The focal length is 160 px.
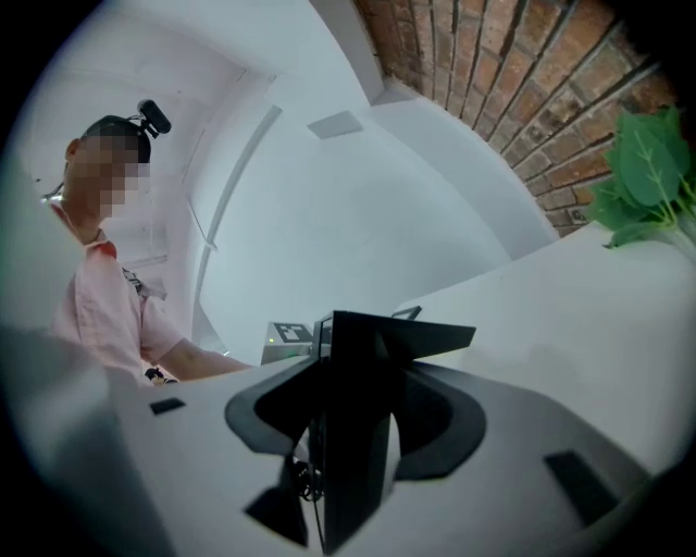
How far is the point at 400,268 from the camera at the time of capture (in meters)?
0.725

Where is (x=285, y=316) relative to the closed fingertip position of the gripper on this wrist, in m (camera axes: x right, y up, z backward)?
(-0.450, -0.229, -0.949)

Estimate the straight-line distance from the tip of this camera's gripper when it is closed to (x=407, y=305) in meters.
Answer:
0.519

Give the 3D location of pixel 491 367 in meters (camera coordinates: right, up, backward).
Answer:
(0.168, -0.112, -0.147)

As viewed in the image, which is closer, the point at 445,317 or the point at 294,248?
the point at 445,317

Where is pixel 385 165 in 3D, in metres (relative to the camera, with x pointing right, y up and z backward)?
(0.150, 0.493, -0.654)

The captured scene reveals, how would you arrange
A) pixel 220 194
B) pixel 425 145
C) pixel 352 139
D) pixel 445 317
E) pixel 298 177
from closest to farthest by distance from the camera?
pixel 445 317, pixel 425 145, pixel 352 139, pixel 298 177, pixel 220 194

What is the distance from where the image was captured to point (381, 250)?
74.1 cm

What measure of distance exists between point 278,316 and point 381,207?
961mm

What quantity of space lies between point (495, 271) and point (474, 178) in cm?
36.0

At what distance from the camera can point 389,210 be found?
0.691 metres

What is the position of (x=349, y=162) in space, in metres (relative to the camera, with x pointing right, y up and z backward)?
(-0.013, 0.546, -0.706)

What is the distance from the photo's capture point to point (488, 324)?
20.0 centimetres

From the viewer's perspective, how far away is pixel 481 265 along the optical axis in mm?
585

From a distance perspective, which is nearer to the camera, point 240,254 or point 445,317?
point 445,317

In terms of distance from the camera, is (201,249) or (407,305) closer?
(407,305)

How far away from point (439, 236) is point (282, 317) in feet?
3.501

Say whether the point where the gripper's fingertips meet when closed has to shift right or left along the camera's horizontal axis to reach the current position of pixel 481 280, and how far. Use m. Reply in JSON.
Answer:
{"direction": "right", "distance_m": 0.287}

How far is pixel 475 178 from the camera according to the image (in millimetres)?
421

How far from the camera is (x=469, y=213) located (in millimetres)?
554

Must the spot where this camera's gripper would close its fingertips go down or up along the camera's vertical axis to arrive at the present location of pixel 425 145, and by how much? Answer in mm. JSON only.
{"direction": "up", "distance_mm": 503}

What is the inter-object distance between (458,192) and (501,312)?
0.446 m

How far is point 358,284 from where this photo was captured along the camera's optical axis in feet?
2.673

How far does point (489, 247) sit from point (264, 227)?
1.216 meters

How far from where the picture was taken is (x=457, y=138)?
40.4cm

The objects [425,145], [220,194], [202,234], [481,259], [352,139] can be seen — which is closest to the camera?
[425,145]

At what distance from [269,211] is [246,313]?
2.905ft
